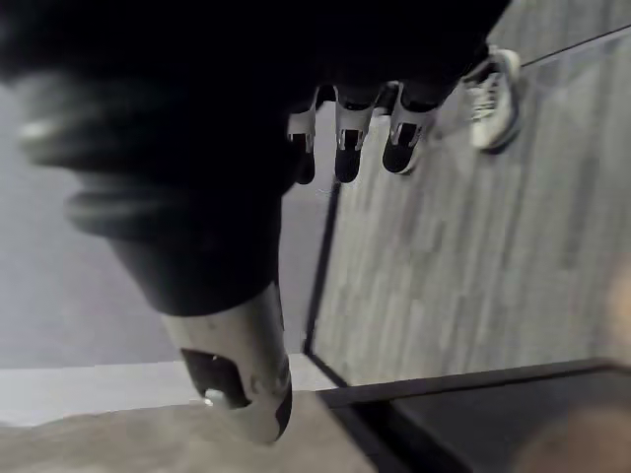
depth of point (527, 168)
0.691 m
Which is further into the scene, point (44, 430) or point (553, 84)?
point (553, 84)
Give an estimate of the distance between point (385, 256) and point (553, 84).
0.658 m
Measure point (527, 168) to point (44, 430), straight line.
0.886 m
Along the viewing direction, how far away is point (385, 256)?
1.109 m
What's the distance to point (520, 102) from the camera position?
0.718 m
